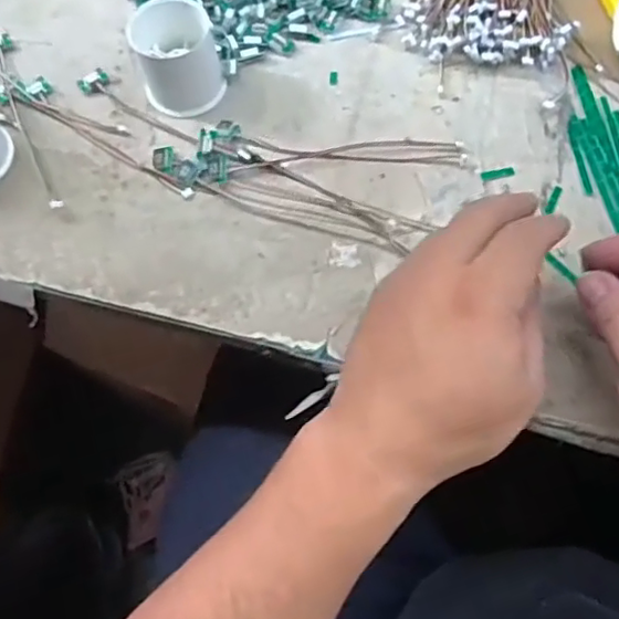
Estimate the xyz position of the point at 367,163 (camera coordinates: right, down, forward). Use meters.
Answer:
(0.037, -0.094, 0.418)

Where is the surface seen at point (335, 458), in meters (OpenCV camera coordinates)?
(0.011, 0.065, 0.288)

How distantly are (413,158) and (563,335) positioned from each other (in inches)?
5.64

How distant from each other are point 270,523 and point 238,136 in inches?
9.86

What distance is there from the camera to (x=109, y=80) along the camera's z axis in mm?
449

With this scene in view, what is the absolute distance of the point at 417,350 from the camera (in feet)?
0.918

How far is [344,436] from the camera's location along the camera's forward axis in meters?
0.290

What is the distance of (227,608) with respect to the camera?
0.892 ft

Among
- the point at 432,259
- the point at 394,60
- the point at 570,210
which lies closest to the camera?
the point at 432,259

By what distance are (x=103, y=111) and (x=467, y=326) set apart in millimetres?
304

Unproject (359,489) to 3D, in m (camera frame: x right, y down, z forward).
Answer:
(0.022, 0.077, 0.284)

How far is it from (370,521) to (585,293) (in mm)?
151

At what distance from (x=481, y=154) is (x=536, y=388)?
189mm

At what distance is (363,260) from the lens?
392 mm

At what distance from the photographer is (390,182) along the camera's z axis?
41.2cm

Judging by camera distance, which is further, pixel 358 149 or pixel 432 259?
pixel 358 149

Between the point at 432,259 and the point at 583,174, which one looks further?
the point at 583,174

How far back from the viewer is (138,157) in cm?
42.6

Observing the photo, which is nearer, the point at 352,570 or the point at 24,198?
the point at 352,570

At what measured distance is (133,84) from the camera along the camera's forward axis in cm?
44.7

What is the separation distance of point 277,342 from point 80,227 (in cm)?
14.8

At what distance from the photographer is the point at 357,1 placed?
456 millimetres

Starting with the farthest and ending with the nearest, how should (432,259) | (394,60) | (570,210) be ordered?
1. (394,60)
2. (570,210)
3. (432,259)
